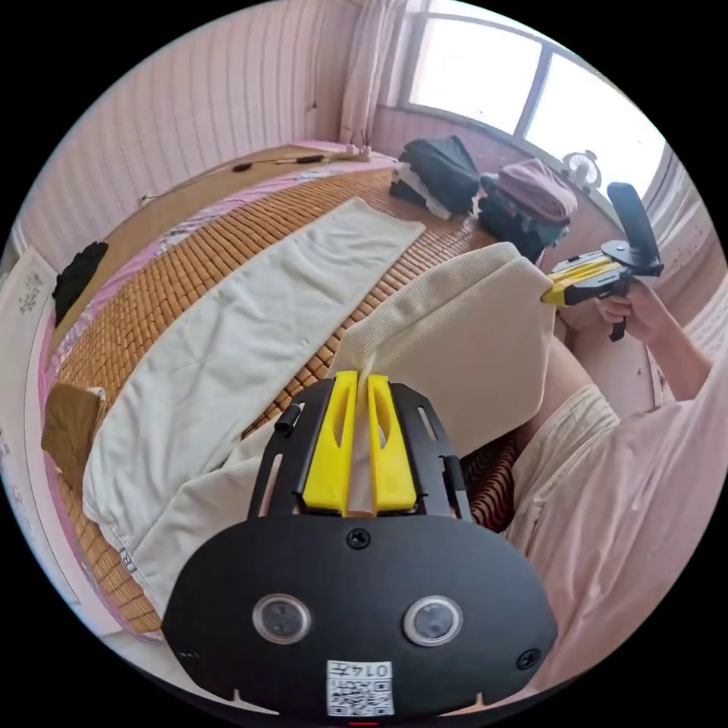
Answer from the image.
(1) Quick one: depth of pixel 306,438, in centimeters? Format: JSON
Solution: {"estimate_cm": 7.9}
(2) distance from pixel 395,244 to pixel 306,438, in centimeters? Format: JSON
Solution: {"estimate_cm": 55.4}
(3) In this picture, how far from the camera is pixel 358,187, in centimeters? Format: JSON
Solution: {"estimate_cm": 65.7}
(4) What distance is pixel 395,244 from the camera at, in centimeters? Format: JSON
Solution: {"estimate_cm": 49.2}
(5) Identify the one closer to the camera: pixel 509,456 or pixel 490,218. Format: JSON
Solution: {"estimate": "pixel 509,456"}
